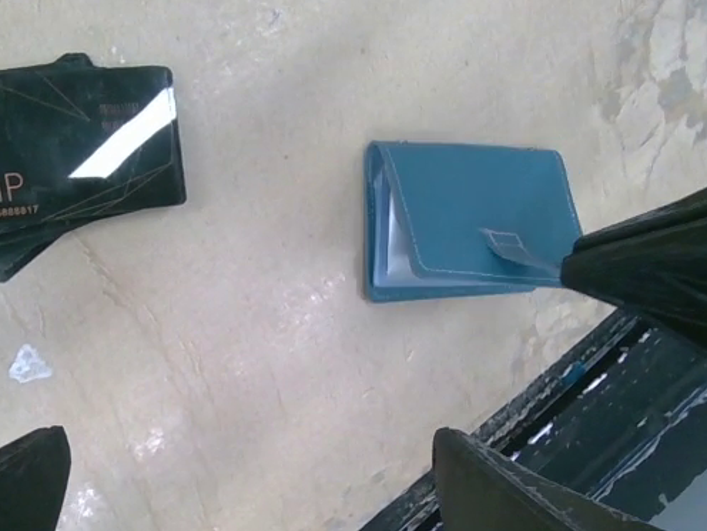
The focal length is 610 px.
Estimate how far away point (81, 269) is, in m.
0.267
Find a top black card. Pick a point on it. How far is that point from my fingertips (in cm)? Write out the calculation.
Where the fingertips would meet: pixel (247, 440), depth ≈ 14.8 cm
Top black card: pixel (96, 134), depth ≈ 23.6 cm
Ahead = object depth - fingertip depth = 23.6 - 14.8 = 8.8 cm
Right of the fingertips ≈ -6.3 cm
Down from the fingertips ≈ -10.3 cm
Straight-line distance = sqrt(ahead^2 + right^2 + down^2) = sqrt(8.8^2 + (-6.3)^2 + (-10.3)^2) = 14.9 cm
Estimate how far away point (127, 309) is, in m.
0.276
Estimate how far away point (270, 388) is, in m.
0.305
